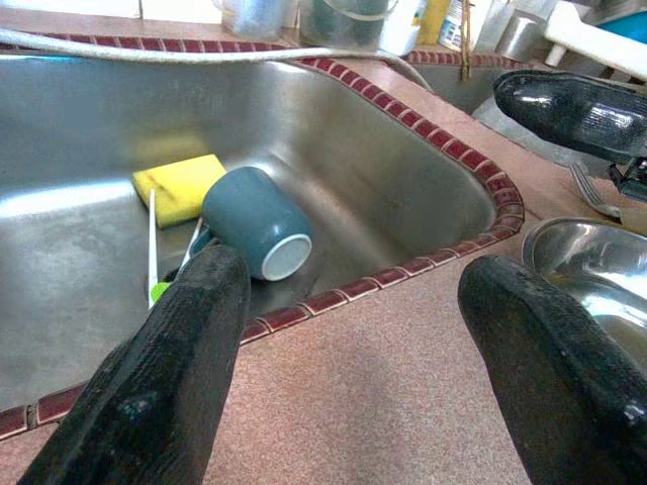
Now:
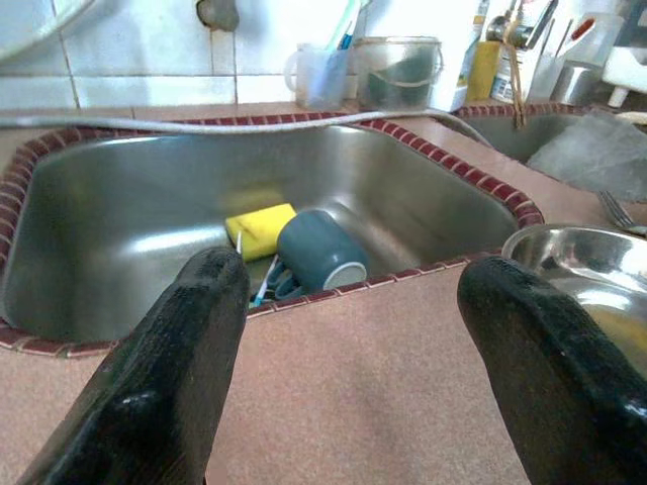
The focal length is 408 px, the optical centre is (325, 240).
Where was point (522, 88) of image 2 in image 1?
[471, 35]
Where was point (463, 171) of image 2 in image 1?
[426, 131]
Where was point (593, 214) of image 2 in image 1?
[566, 191]
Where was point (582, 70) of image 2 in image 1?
[528, 22]
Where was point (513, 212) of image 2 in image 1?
[484, 185]
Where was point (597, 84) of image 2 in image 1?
[539, 39]
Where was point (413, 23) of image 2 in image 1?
out of view
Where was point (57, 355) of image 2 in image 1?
out of view
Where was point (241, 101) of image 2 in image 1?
[147, 16]
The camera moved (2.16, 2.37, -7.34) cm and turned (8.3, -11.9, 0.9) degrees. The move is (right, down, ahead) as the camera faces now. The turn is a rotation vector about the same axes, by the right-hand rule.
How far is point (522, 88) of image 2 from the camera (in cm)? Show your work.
Match in image 1: (471, 35)
Lens distortion: small
Without the rotation = (471, 35) rotated by (-8.3, 11.9, -0.9) degrees = (560, 86)
Disparity in x = 560 - 522 = 38 px
Pixels from centre = 560 - 325 = 235 px
Depth = (focal length * move right - pixels from centre * move ahead) / disparity = (408 * 2.16 - 235 * (-7.34)) / 38 = (881.28 - (-1724.9)) / 38 = 2606.18 / 38 = 68.6 cm
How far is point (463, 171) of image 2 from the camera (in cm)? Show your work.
Match in image 1: (426, 131)
Lens distortion: small
Without the rotation = (426, 131) rotated by (-8.3, 11.9, -0.9) degrees = (516, 184)
Disparity in x = 516 - 463 = 53 px
Pixels from centre = 516 - 325 = 191 px
Depth = (focal length * move right - pixels from centre * move ahead) / disparity = (408 * 2.16 - 191 * (-7.34)) / 53 = (881.28 - (-1401.94)) / 53 = 2283.22 / 53 = 43.1 cm
